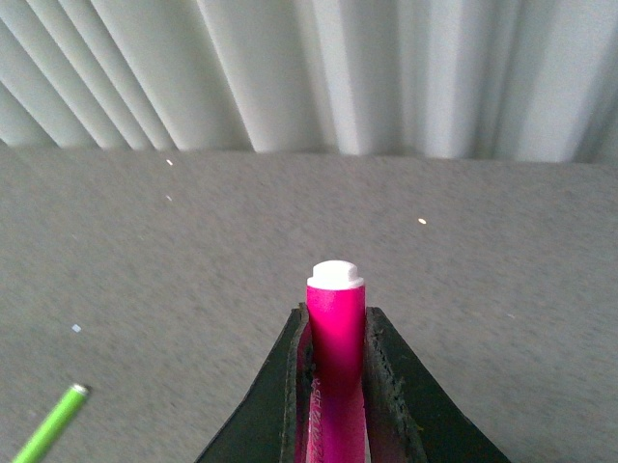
### Would you say the spot at pixel column 458, row 347 is behind the spot at pixel column 92, row 211, depth-wise, from the camera's view? Reply YES or NO.
NO

### What's farther from the viewpoint: the spot at pixel column 567, row 174 or the spot at pixel column 394, row 417?
The spot at pixel column 567, row 174

### Which has more distance from the camera: the spot at pixel column 578, row 142 or the spot at pixel column 255, row 406?
The spot at pixel column 578, row 142

### depth from camera for the spot at pixel column 378, row 91
Approximately 0.449 m

